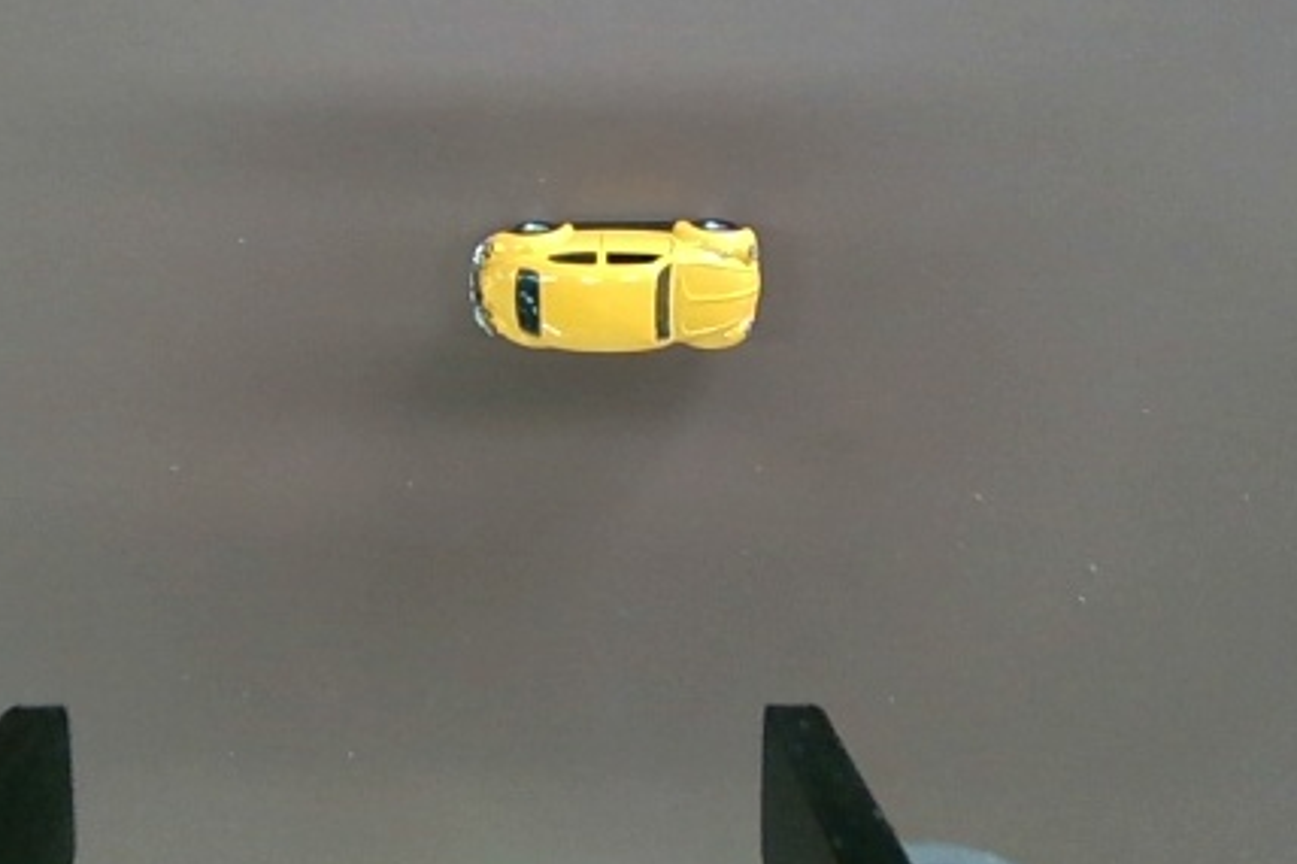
To fit around the yellow beetle car located at (601, 283), the fingers should spread five centimetres.
The yellow beetle car located at (601, 283) sits forty-three centimetres from the camera.
The longest measurement of the yellow beetle car located at (601, 283) is around eleven centimetres.
